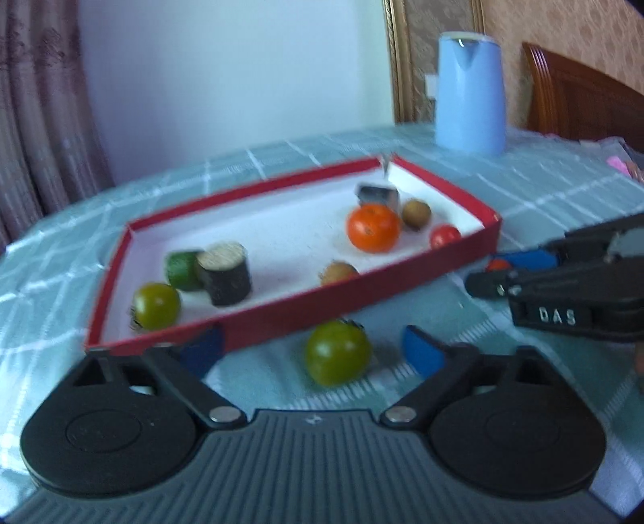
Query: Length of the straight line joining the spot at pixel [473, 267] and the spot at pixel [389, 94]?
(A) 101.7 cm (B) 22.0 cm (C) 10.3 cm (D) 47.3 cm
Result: A
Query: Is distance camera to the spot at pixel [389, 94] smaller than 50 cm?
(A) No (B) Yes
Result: A
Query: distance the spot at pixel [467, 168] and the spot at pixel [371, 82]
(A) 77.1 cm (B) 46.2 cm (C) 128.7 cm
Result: A
